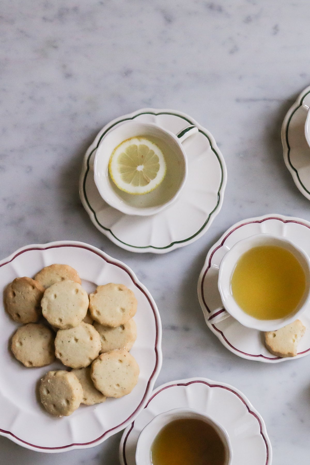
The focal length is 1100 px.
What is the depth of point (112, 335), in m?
1.112
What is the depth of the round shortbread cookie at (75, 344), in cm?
110.3
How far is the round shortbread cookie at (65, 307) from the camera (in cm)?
110.0
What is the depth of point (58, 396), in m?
1.094
